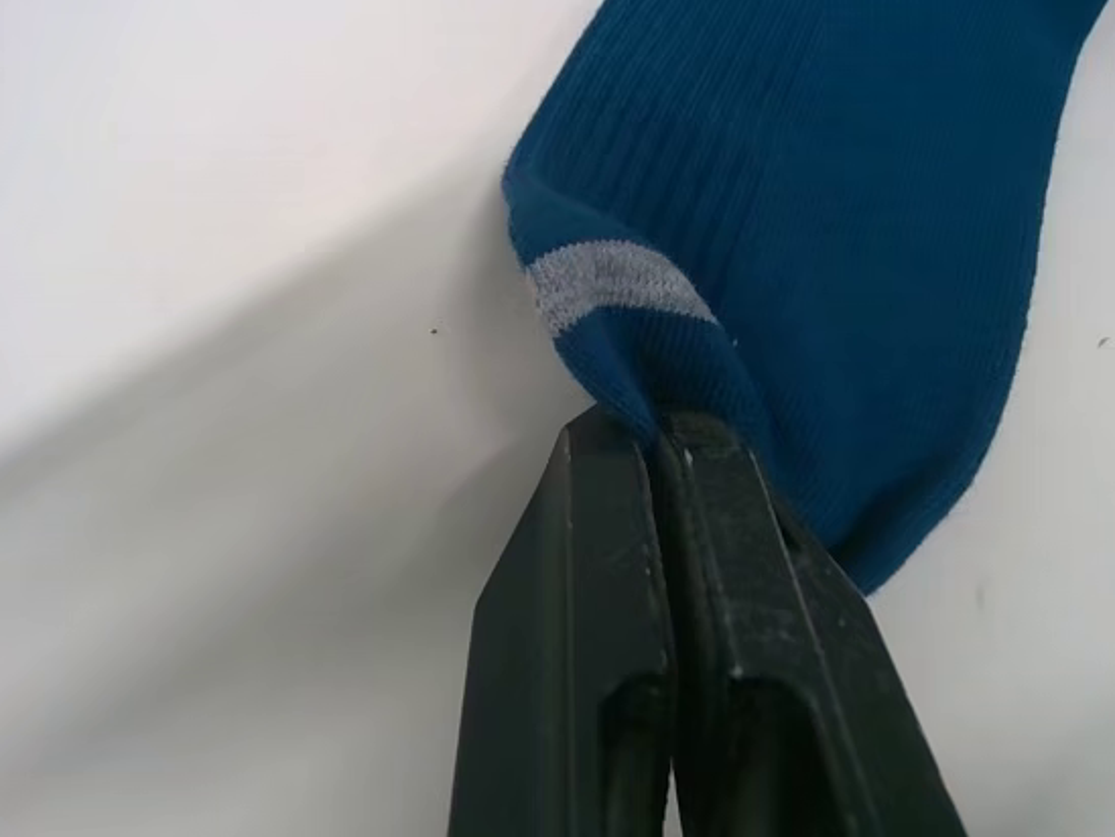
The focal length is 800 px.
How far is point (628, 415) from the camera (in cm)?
7.8
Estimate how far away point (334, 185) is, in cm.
10.5
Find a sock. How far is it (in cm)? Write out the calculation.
Position in the image: (778, 167)
Endpoints: (570, 55), (1039, 228)
Size in the image = √((1039 - 570)² + (228 - 55)²) = 500 px
Physical size ≈ 7.4 cm
Distance from the camera = focal length · physical size / size in the image = 800 · 7.4 / 500 = 11.8 cm
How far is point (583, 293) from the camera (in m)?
0.09
